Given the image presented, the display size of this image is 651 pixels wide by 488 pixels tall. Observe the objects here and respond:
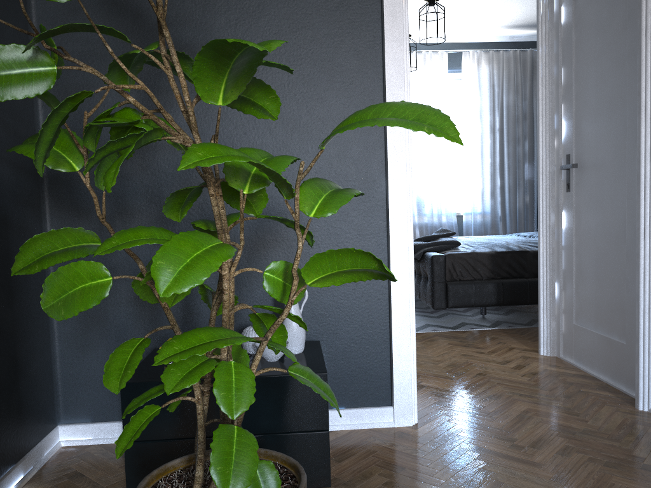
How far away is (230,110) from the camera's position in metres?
2.24

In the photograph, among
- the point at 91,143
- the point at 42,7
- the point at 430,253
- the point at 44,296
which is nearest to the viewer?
the point at 44,296

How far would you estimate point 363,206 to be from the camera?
7.54 feet

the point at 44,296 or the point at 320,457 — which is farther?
the point at 320,457

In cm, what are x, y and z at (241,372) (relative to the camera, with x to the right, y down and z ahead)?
(-17, 24, 114)

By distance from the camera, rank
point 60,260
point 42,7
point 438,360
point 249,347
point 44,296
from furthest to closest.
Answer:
point 438,360 → point 42,7 → point 249,347 → point 60,260 → point 44,296

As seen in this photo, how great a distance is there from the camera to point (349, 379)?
2347 millimetres

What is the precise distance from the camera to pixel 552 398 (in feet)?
8.60

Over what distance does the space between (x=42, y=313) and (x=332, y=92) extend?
56.1 inches

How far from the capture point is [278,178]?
3.58ft

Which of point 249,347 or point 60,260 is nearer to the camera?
point 60,260

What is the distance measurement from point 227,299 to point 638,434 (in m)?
1.84

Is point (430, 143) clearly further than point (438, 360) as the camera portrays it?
Yes

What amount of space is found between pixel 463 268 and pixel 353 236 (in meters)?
2.14

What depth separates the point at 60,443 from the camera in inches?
88.5

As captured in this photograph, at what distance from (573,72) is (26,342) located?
9.62 ft

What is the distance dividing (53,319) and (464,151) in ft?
18.5

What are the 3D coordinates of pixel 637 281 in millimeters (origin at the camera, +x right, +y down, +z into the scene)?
(1333, 120, 2409)

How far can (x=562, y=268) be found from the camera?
325 centimetres

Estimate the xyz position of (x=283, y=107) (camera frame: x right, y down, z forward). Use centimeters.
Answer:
(-17, -58, 225)

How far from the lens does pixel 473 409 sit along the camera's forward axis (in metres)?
2.51

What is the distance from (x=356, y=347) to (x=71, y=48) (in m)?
1.63

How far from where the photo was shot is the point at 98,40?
7.18 ft
